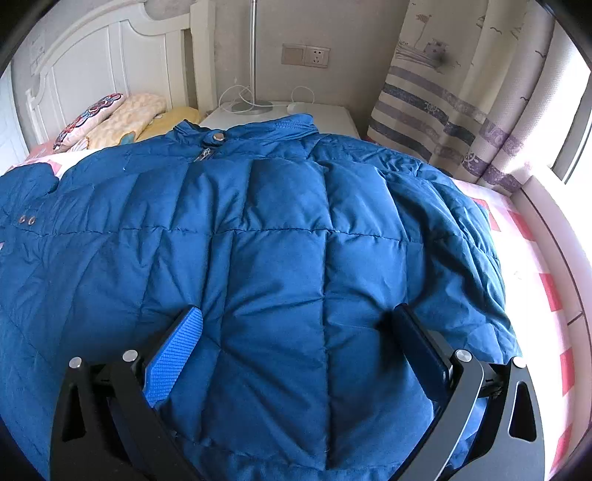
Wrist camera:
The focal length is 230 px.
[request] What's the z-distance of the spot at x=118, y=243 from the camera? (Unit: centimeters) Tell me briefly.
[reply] The spot at x=118, y=243 is at a depth of 11 centimeters.
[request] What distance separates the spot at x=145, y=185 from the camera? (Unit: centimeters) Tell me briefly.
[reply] The spot at x=145, y=185 sits 14 centimeters from the camera.
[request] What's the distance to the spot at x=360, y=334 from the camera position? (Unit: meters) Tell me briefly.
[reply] Seen from the camera, the spot at x=360, y=334 lies at a depth of 0.10 meters.
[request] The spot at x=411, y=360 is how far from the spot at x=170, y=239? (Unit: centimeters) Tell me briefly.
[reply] Straight-line distance, the spot at x=170, y=239 to the spot at x=411, y=360: 14 centimeters.
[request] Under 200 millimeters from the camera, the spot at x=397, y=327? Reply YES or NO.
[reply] YES.
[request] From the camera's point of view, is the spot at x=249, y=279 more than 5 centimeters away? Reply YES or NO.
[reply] YES.
